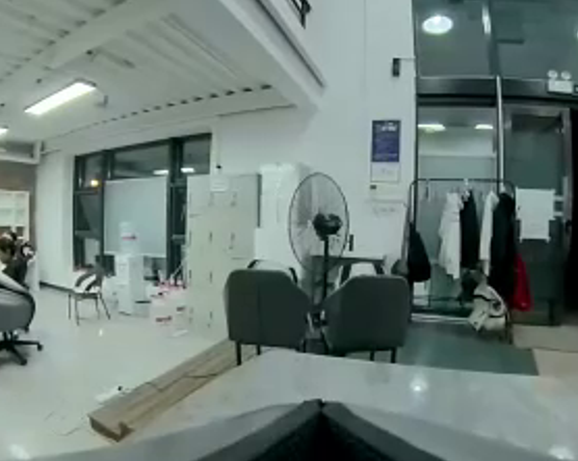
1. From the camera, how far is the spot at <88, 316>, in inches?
About 155.2 in.
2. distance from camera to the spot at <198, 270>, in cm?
About 339.3 cm.
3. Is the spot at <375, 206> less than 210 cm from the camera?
No.
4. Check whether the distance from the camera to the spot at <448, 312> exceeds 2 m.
Yes.
